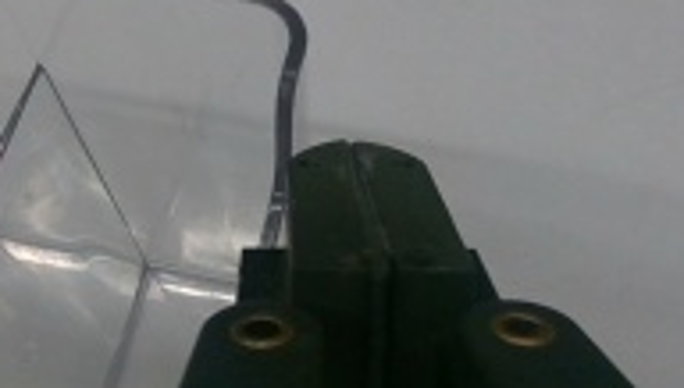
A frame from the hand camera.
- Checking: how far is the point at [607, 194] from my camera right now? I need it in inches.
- Depth: 7.8 inches.
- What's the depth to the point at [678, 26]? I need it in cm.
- About 22.2 centimetres from the camera.
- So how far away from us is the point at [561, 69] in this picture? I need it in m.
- I'd estimate 0.215 metres.
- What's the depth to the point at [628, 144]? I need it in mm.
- 204 millimetres, roughly.
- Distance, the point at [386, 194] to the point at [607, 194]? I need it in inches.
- The distance is about 4.7 inches.
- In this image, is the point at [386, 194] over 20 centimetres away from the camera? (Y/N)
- N.
